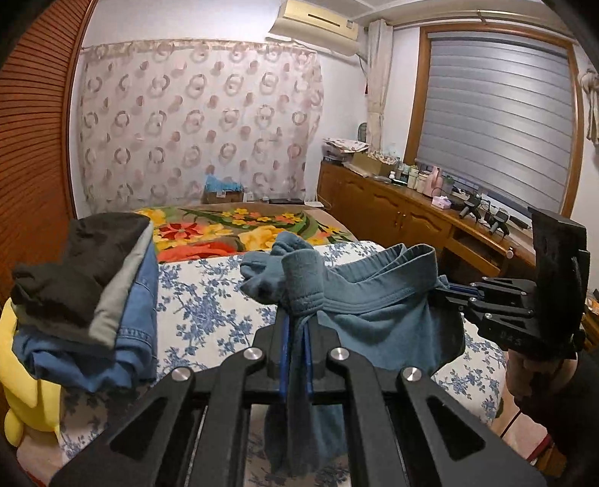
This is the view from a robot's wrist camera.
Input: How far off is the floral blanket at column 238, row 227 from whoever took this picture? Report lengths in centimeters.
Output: Estimated at 123.2 centimeters.
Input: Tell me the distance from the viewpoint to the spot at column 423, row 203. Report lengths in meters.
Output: Depth: 1.381 meters.
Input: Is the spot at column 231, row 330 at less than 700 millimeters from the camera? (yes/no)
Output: Yes
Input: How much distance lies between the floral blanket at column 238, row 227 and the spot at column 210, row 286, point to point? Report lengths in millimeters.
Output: Around 900 millimeters.
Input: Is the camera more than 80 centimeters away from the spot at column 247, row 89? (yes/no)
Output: Yes
